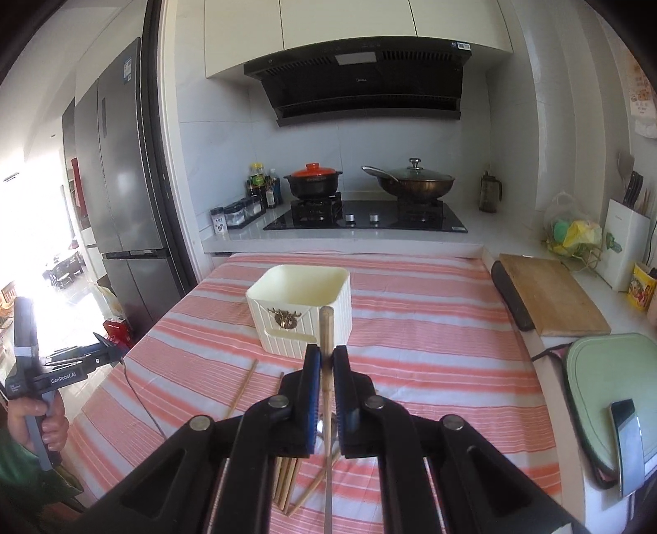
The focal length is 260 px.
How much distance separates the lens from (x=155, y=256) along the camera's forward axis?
39.27 inches

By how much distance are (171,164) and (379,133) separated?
3.142ft

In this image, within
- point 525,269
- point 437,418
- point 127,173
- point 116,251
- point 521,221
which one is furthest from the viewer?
point 116,251

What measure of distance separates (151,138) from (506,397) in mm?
1254

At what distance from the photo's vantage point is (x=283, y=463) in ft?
0.845

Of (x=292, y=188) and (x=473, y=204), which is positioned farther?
(x=473, y=204)

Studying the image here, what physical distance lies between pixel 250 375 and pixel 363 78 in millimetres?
1158

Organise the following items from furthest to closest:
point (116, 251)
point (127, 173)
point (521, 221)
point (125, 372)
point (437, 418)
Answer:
point (116, 251) → point (127, 173) → point (521, 221) → point (125, 372) → point (437, 418)

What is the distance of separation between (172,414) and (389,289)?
0.550 m

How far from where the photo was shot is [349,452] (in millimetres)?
58

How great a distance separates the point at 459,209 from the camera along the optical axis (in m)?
1.064

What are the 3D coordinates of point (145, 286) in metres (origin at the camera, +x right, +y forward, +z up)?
(-1.012, 1.136, -0.091)

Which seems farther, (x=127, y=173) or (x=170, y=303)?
(x=170, y=303)

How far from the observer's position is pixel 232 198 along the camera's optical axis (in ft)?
3.774

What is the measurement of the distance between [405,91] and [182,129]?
93.9 cm

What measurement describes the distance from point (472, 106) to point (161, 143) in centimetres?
139.1

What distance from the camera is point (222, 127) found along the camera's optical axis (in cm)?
100.6

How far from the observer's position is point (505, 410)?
275 millimetres

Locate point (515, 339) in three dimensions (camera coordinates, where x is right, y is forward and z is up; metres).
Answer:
(0.385, 0.401, -0.141)

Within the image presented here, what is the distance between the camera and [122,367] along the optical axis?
16.17 inches

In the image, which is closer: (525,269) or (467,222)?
(525,269)

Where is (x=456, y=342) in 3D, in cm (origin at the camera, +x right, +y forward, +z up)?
(24.7, 42.8, -14.0)

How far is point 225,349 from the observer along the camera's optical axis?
0.471 metres
